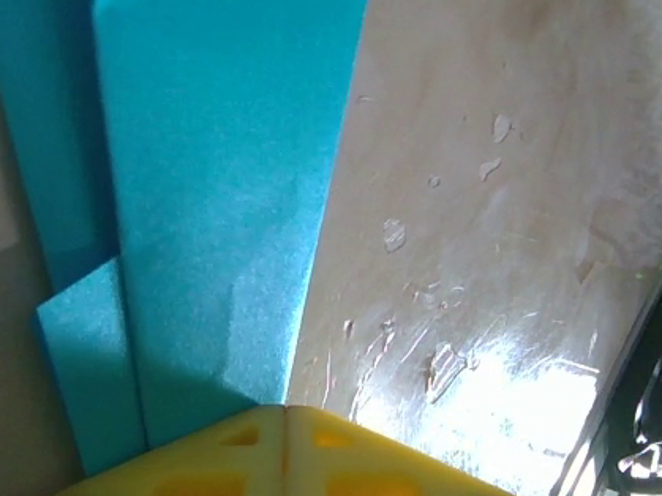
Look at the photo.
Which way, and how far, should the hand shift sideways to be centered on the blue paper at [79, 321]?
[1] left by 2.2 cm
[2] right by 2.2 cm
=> 1
